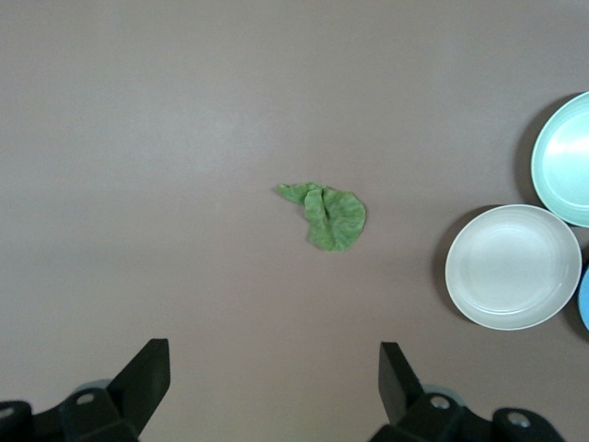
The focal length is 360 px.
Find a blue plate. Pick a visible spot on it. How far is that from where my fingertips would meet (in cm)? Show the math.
Where the fingertips would meet: pixel (275, 359), depth ≈ 16.4 cm
Blue plate: pixel (561, 149), depth ≈ 52.2 cm
Forward = object depth − fingertip depth = 52.2 − 16.4 = 35.8 cm
Right of the fingertips ≈ 40.1 cm
Down from the fingertips ≈ -17.3 cm
Straight-line distance = √(forward² + right² + down²) = √(35.8² + 40.1² + (-17.3)²) = 56.5 cm
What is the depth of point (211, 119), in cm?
56.4
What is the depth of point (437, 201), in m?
0.555
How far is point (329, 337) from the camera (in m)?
0.607
